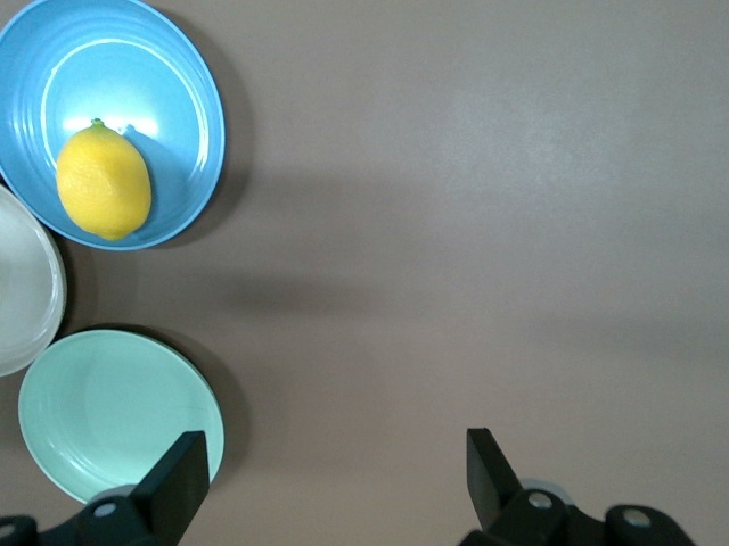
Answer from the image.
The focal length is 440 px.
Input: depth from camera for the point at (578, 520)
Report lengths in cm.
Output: About 10.2 centimetres
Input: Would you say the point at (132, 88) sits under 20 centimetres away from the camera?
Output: No
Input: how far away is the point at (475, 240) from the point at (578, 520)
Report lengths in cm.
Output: About 28.9 centimetres
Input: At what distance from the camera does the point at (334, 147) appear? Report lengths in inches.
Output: About 14.4 inches
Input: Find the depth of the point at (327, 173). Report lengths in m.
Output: About 0.370 metres
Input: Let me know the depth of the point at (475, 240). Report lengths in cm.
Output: About 37.5 centimetres
